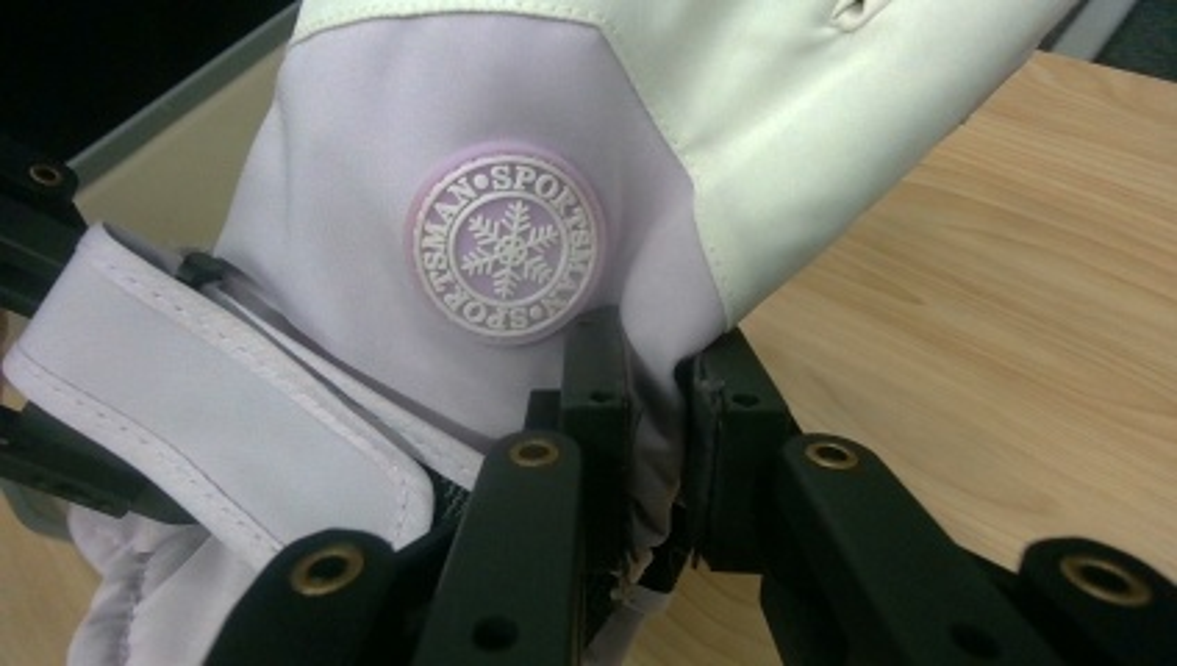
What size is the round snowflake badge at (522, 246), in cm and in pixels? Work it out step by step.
True size: about 2.7 cm
Endpoints: (415, 246), (600, 246)
Size in pixels = 600 - 415 = 185 px
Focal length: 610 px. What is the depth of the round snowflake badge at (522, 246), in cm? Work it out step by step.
Distance = focal length * true size / size in pixels = 610 * 2.7 / 185 = 8.9 cm
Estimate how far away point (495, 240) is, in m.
0.088
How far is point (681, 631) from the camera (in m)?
0.219
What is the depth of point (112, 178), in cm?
29.4
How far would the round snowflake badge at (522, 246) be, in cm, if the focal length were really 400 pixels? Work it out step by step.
Distance = focal length * true size / size in pixels = 400 * 2.7 / 185 = 5.8 cm
